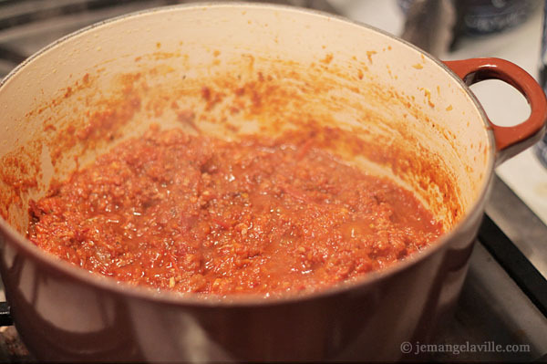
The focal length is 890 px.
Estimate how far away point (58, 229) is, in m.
0.518
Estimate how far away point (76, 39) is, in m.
0.524
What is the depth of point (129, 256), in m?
0.511
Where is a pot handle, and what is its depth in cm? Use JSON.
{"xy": [520, 83], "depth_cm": 45.5}
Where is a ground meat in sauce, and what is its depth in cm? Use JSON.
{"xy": [229, 216], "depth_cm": 53.7}
